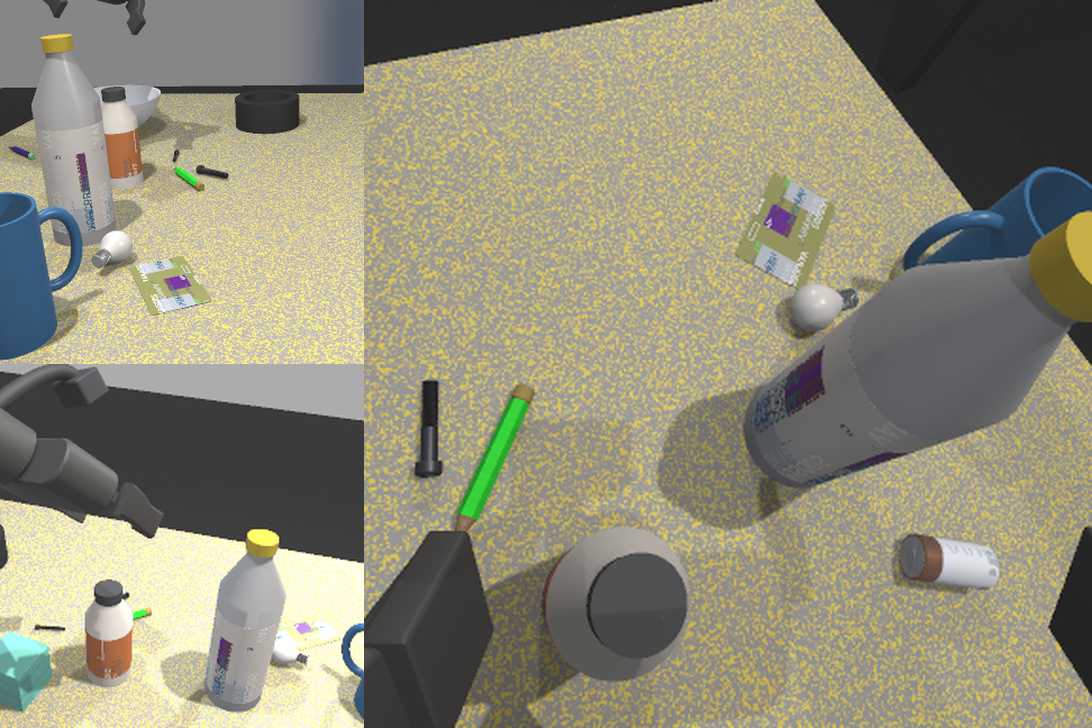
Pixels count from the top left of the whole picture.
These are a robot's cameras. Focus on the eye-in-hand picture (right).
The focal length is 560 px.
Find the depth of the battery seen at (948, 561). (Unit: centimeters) 32.4 cm
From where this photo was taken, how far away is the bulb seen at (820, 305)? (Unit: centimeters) 35.5 cm
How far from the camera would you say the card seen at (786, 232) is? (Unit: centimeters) 40.4 cm
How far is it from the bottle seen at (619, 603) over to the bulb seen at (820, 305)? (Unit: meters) 0.233 m
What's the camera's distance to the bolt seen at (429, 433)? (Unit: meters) 0.273 m
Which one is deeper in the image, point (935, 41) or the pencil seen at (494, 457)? point (935, 41)
